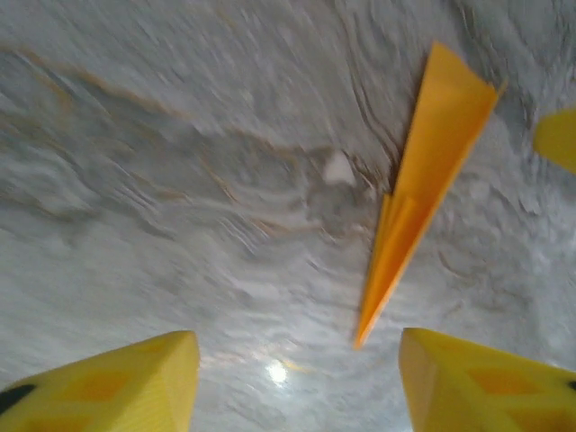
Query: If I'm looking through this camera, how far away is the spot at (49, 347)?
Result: Around 13.9 cm
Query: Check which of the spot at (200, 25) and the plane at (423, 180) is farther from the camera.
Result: The plane at (423, 180)
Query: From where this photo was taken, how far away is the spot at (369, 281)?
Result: Around 21.8 cm
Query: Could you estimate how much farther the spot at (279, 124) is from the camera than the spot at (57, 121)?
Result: Around 4.6 cm
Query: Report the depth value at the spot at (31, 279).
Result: Around 13.4 cm
